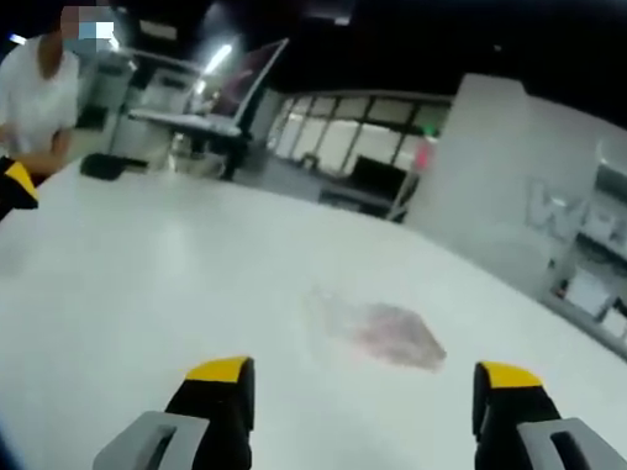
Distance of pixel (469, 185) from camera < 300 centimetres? Yes
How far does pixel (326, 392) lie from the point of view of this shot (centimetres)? 15.0 centimetres
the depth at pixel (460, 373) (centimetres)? 20.2 centimetres
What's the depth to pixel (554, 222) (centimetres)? 162.4 centimetres
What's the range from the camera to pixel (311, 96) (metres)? 4.889 metres
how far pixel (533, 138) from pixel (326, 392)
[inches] 113.5 inches
